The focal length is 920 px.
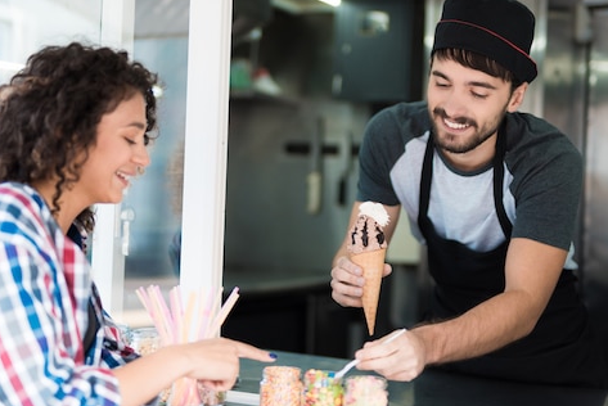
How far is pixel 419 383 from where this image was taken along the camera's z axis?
7.44ft

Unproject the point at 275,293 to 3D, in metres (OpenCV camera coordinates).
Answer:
(-0.14, 0.46, 4.69)

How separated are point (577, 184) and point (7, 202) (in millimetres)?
1463

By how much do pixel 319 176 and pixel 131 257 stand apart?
3.43 metres

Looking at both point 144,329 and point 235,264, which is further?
point 235,264

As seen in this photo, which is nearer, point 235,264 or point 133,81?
point 133,81

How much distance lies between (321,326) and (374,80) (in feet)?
4.58

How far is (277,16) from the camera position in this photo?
552cm

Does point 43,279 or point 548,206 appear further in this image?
point 548,206

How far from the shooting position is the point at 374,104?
17.8ft

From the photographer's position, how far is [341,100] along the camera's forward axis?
17.5 feet

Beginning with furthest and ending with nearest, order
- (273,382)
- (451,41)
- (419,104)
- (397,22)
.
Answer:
(397,22) → (419,104) → (451,41) → (273,382)

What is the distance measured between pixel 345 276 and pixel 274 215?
12.2ft

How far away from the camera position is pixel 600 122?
13.9 feet

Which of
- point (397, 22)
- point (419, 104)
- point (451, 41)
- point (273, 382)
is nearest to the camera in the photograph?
point (273, 382)

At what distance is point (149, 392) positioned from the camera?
4.38 ft

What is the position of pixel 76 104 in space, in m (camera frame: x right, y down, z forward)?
(-0.35, -0.15, 1.39)

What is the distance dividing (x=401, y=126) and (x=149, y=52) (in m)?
0.80

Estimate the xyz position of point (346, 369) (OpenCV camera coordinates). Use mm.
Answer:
(75, 296, 1646)

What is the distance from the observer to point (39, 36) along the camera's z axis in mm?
2318

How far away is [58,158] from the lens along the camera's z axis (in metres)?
1.37

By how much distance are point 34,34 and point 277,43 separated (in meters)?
3.32

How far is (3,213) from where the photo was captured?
128 cm
